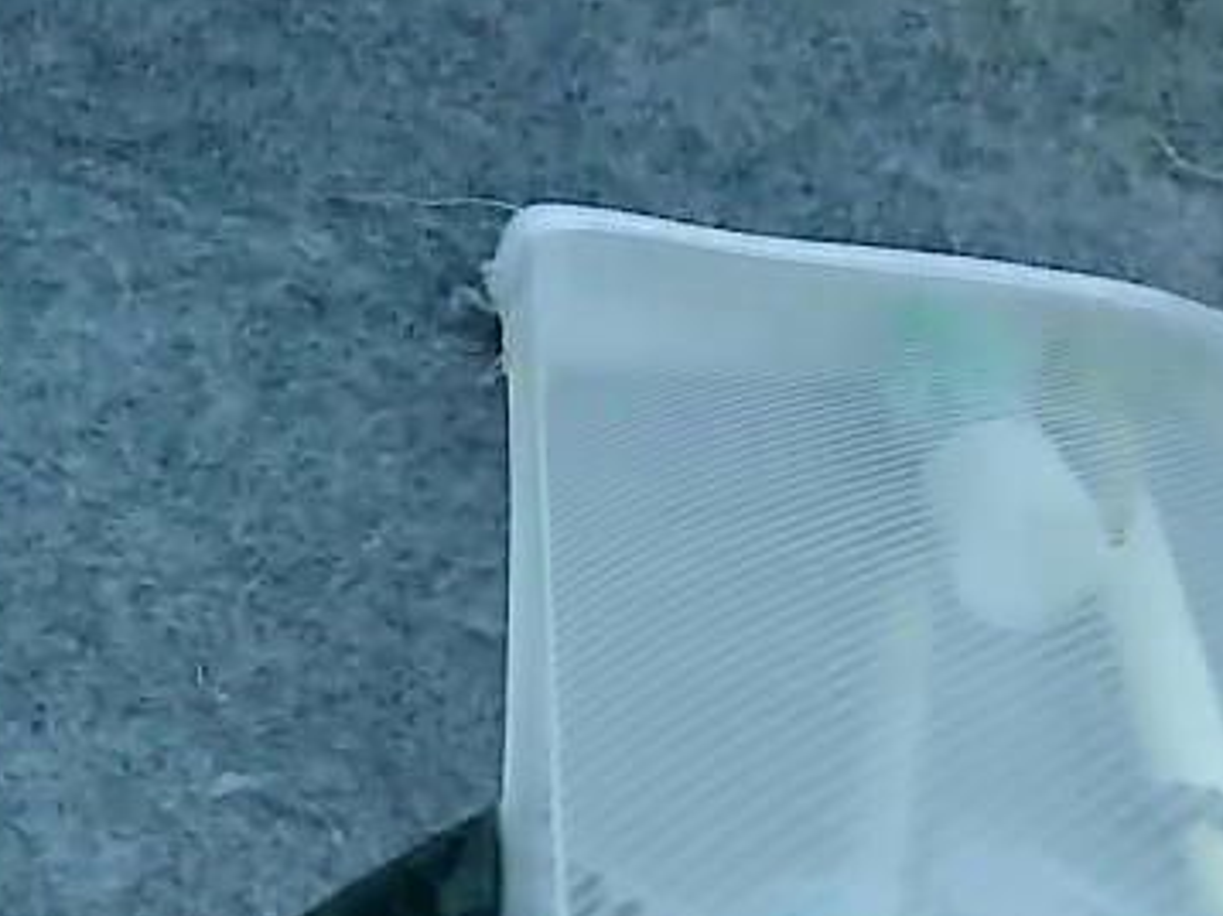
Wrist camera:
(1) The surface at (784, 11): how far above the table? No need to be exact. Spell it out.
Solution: zero centimetres
